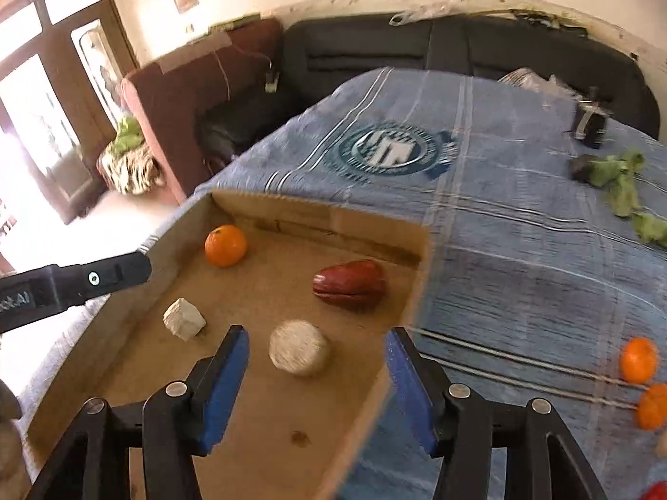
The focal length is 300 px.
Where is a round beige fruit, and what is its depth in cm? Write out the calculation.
Location: (300, 347)
Opposite edges: (270, 335), (326, 360)
Apparent size = √((326 - 270)² + (360 - 335)²) = 61 px
True size ≈ 3.4 cm
Distance = focal length · true size / apparent size = 300 · 3.4 / 61 = 16.7 cm
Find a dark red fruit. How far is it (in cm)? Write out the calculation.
Location: (350, 290)
Opposite edges: (312, 287), (387, 281)
Apparent size = √((387 - 312)² + (287 - 281)²) = 75 px
True size ≈ 4.7 cm
Distance = focal length · true size / apparent size = 300 · 4.7 / 75 = 18.8 cm
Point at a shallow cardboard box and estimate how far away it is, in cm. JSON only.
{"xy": [320, 214], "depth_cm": 21.3}
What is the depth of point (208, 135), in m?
1.266
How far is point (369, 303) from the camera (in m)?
0.174
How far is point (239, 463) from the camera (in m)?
0.132
